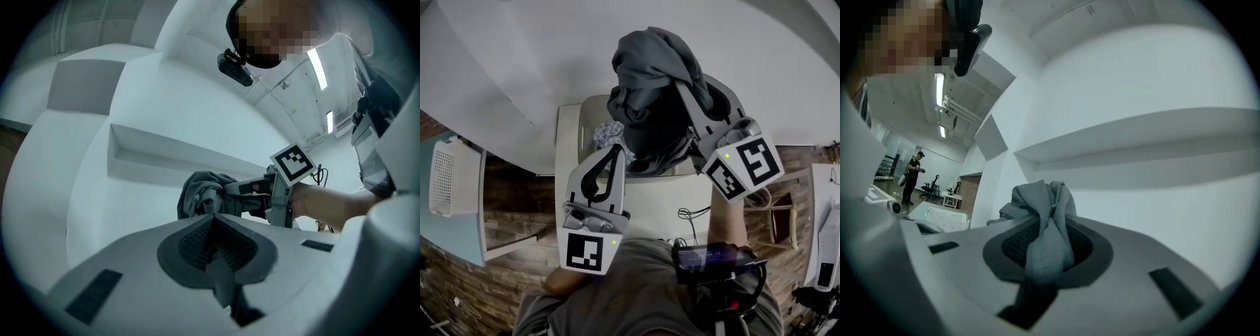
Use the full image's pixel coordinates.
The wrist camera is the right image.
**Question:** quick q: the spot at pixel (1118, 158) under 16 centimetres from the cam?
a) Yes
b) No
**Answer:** b)

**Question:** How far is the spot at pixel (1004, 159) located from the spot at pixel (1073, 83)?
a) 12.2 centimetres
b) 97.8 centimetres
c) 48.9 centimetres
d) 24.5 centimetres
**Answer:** c)

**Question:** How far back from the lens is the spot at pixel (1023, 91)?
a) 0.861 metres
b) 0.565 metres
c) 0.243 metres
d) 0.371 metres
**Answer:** b)

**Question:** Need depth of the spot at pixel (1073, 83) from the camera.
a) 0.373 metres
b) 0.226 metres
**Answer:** a)

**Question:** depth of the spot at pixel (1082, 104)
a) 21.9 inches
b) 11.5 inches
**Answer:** b)

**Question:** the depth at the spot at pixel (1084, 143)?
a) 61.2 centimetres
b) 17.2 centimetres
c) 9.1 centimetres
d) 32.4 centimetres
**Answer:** d)

